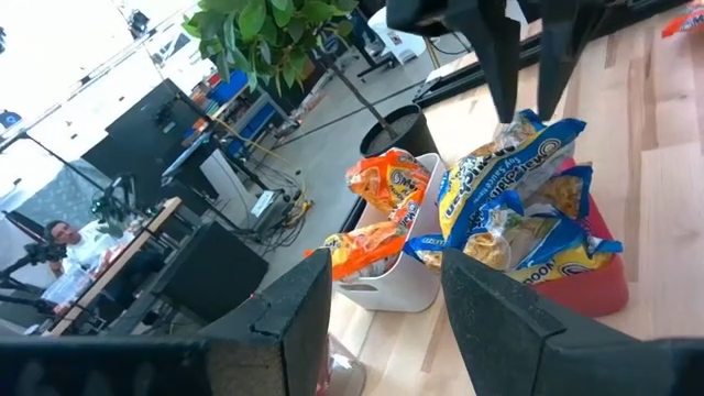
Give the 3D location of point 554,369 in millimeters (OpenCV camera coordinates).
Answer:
(31, 26, 55)

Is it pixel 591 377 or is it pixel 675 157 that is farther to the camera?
pixel 675 157

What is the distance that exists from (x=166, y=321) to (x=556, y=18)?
11.810 ft

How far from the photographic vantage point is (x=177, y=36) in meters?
4.741

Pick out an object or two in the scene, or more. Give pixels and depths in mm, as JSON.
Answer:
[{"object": "white tray", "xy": [409, 288], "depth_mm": 386}]

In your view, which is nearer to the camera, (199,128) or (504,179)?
(504,179)

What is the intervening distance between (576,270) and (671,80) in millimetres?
320

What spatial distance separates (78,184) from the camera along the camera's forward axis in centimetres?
351.2

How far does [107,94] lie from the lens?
169.79 inches

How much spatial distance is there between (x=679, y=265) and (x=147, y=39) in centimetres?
557.3

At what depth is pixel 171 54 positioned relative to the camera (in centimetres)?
470.6

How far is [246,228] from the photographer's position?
3.653 metres

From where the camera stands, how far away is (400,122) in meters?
0.611

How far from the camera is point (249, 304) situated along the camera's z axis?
0.228 feet

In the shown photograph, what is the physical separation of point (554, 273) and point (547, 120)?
0.115 m

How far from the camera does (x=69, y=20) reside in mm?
4062

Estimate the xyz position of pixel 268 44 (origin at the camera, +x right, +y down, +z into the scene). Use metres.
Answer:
(-0.104, -0.190, 0.429)

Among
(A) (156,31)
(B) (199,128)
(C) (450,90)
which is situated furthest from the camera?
(A) (156,31)
